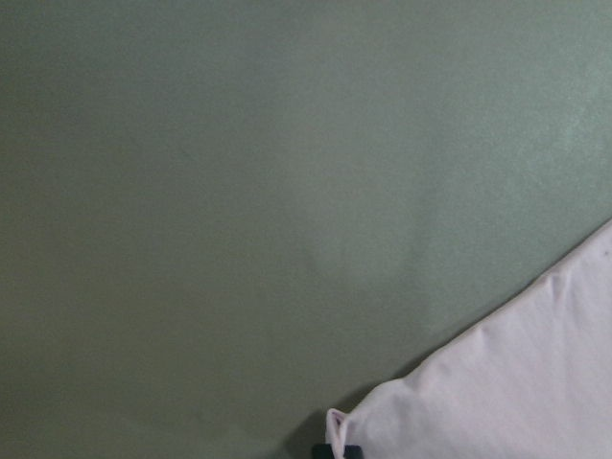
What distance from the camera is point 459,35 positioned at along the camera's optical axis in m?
0.18

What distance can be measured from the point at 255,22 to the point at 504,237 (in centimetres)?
12.8

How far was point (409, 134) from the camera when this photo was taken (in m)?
0.17

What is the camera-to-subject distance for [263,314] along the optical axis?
16.5cm

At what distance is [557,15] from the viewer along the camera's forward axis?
0.602ft

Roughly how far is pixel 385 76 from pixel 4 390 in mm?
182

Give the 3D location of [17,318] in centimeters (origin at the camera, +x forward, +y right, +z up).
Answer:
(15.9, -10.3, -3.2)

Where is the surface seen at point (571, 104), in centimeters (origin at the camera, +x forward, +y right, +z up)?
(18.0, 10.7, 5.0)

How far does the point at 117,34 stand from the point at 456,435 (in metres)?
0.20

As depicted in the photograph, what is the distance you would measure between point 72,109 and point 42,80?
16mm

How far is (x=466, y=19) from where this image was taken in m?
0.18

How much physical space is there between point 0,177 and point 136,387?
0.09 m

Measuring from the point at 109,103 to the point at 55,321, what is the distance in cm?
8.2

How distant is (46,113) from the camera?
6.55 inches

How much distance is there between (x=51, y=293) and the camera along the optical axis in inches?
6.32

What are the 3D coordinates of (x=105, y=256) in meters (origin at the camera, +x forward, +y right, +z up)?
(0.163, -0.073, -0.010)

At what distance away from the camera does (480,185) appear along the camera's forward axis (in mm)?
174

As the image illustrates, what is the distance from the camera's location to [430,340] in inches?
6.60
